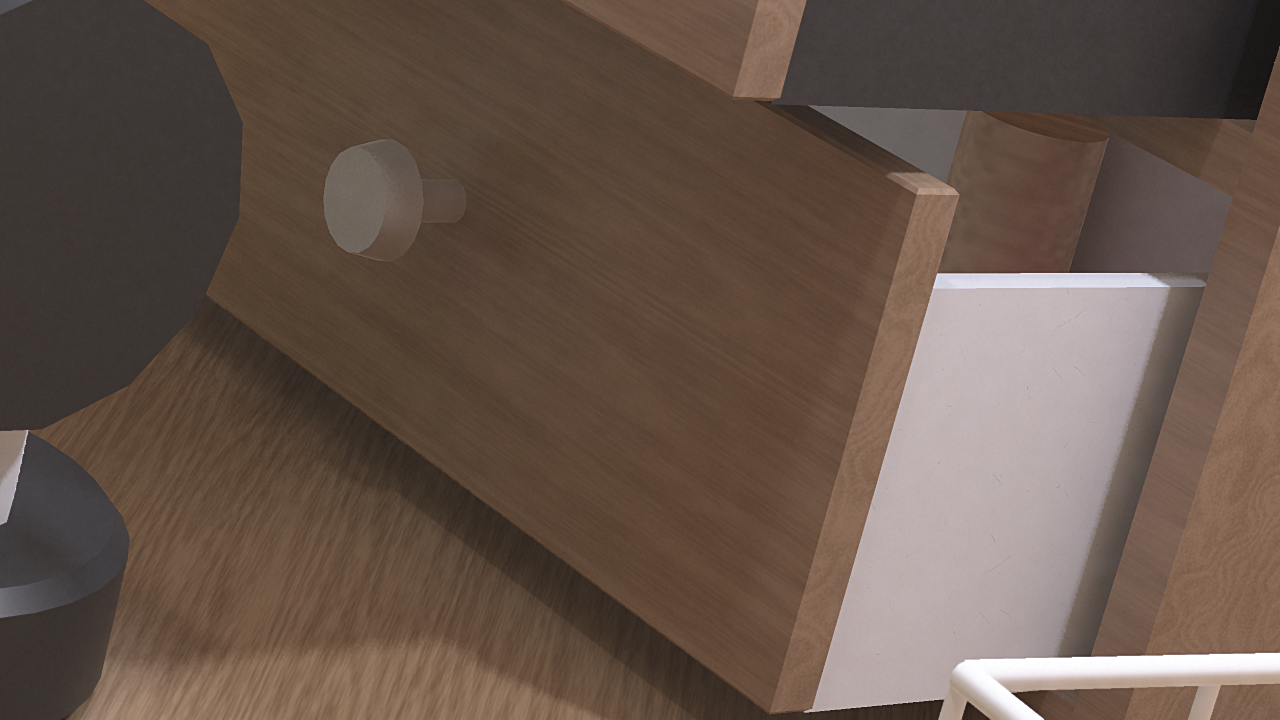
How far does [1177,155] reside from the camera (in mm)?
881

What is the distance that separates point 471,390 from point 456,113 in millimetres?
64

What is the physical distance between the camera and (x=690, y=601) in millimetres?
875

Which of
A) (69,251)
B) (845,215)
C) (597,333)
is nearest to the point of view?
(69,251)

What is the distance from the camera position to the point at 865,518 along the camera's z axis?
0.850 metres

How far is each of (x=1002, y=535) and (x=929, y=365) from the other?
55 millimetres

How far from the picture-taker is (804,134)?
845 mm

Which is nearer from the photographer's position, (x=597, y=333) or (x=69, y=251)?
(x=69, y=251)

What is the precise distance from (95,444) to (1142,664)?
380 mm

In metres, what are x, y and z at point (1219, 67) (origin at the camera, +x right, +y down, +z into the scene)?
(0.122, -0.062, 0.863)

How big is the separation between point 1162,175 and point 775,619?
227 mm

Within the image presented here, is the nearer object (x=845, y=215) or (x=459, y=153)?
(x=845, y=215)

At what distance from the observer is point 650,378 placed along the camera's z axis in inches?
34.82

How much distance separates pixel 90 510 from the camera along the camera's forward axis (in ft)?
2.687

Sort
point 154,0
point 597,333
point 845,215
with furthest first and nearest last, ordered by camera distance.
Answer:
1. point 154,0
2. point 597,333
3. point 845,215

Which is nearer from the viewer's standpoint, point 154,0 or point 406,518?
point 406,518

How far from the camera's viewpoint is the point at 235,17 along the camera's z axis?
1.004 m

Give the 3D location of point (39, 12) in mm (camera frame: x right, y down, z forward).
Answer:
(-108, -62, 732)

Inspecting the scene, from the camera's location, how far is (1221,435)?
2.871 ft

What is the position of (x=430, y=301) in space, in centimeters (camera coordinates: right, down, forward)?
(-4.8, -1.4, 94.5)

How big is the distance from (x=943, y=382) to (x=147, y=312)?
0.174 metres

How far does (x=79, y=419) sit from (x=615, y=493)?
14.4 cm

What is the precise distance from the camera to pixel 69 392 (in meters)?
0.772
